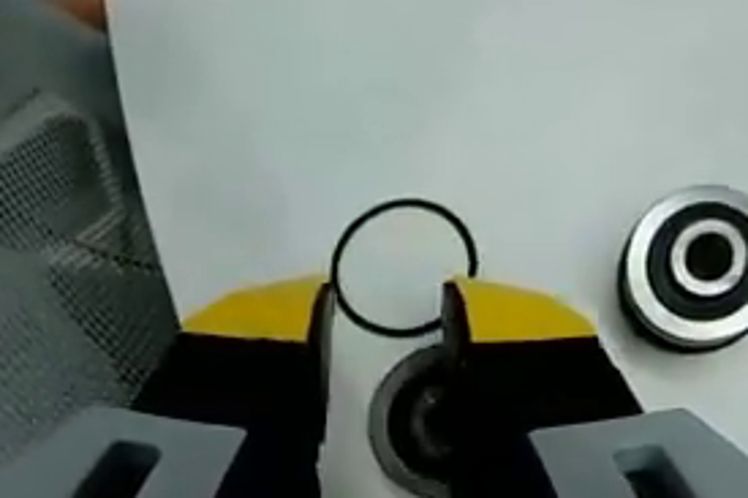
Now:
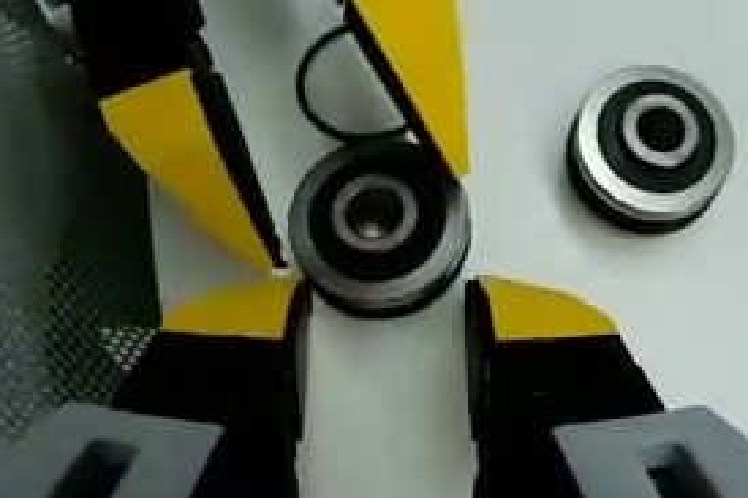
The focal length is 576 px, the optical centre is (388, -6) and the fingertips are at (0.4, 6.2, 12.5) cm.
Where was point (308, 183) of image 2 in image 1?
[381, 397]
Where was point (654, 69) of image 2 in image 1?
[694, 190]
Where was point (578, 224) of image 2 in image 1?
[632, 352]
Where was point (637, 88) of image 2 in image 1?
[682, 217]
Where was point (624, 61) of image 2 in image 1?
[661, 185]
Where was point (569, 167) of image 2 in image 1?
[623, 308]
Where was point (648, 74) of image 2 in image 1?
[690, 198]
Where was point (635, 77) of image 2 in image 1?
[677, 204]
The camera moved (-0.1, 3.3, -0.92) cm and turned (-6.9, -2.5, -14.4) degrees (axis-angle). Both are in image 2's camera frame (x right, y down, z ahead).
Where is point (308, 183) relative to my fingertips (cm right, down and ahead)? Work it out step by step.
Match in image 1: (381, 397)
Lens distortion: too large to triangulate
Estimated depth ≈ 13.1 cm
Right of the camera ≈ -1.9 cm
Down from the camera ≈ 4.5 cm
Offset = (right, down, depth) - fingertips = (-1.9, 4.5, 13.1) - (0.4, 6.2, 12.5) = (-2.3, -1.7, 0.6) cm
Between the fingers? maybe
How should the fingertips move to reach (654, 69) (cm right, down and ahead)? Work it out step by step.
Match in image 1: (694, 190)
Lens distortion: too large to triangulate
Estimated depth ≈ 13.7 cm
Right of the camera ≈ 6.9 cm
Down from the camera ≈ 1.9 cm
Offset = (right, down, depth) - fingertips = (6.9, 1.9, 13.7) - (0.4, 6.2, 12.5) = (6.5, -4.3, 1.2) cm
Between the fingers? no
